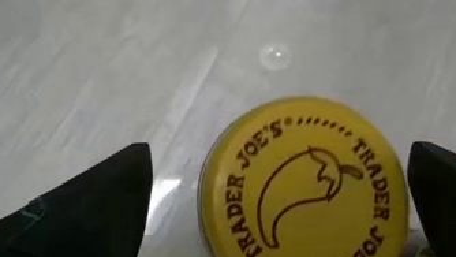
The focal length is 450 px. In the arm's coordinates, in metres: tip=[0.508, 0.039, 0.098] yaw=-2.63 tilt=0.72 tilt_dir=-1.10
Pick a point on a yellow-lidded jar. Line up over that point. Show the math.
Yellow-lidded jar: pixel (307, 205)
Going straight down, the gripper lands at: (293, 167)
Error right in the image: about 0.002 m
Error up in the image: about -0.009 m
Image right, in the arm's axes = (cos(yaw), sin(yaw)) = (cos(-2.63), sin(-2.63)) = (-0.872, -0.490)
Image up, in the arm's axes = (-sin(yaw), cos(yaw)) = (0.490, -0.872)
Move = error right * image right + error up * image up = 0.002 * (-0.872, -0.490) + (-0.009) * (0.490, -0.872) = (-0.006, 0.007) m
Target = tip + move = (0.508, 0.039) + (-0.006, 0.007) = (0.502, 0.046) m
Distance to move = sqrt((-0.006)^2 + 0.007^2) = 0.009 m
Already lined up (within 0.02 m)? 0.009 < 0.02, so yes
